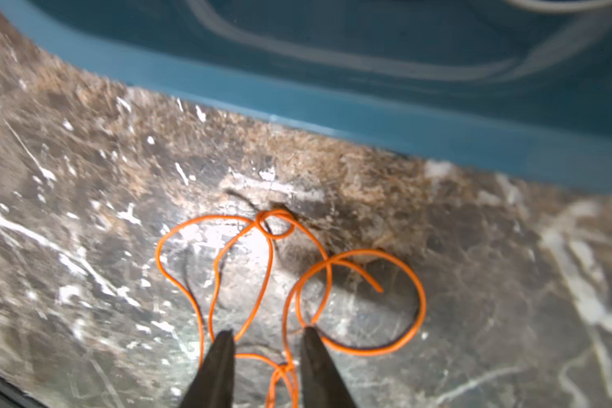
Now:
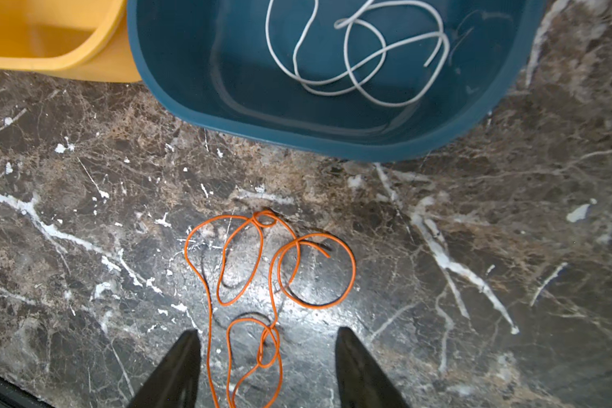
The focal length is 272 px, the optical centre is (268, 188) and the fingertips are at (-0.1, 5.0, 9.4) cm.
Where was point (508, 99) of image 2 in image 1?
out of view
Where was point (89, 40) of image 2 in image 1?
out of view
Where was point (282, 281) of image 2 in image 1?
[303, 312]
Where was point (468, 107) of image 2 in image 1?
out of view
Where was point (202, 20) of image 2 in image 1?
out of view
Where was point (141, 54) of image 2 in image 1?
out of view
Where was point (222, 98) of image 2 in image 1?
[196, 13]
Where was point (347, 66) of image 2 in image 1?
out of view
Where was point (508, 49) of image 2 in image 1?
out of view
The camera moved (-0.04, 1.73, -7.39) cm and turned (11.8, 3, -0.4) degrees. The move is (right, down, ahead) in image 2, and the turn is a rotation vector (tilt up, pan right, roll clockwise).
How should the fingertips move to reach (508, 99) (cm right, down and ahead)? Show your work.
In image 1: out of view, so can't triangulate
Depth ≈ 14.6 cm
Right of the camera ≈ 12.9 cm
Down from the camera ≈ -4.5 cm
Offset = (right, down, depth) - fingertips = (12.9, -4.5, 14.6) - (-0.1, 5.0, 9.4) = (13.0, -9.5, 5.2) cm
Would the fingertips close on that exact spot? no
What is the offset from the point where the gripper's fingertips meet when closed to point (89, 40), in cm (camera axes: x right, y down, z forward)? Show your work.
In image 1: out of view, so can't triangulate
Depth ≈ 13.4 cm
Right of the camera ≈ -8.9 cm
Down from the camera ≈ -6.8 cm
Offset = (right, down, depth) - fingertips = (-8.9, -6.8, 13.4) - (-0.1, 5.0, 9.4) = (-8.8, -11.8, 4.0) cm
Would the fingertips close on that exact spot? no
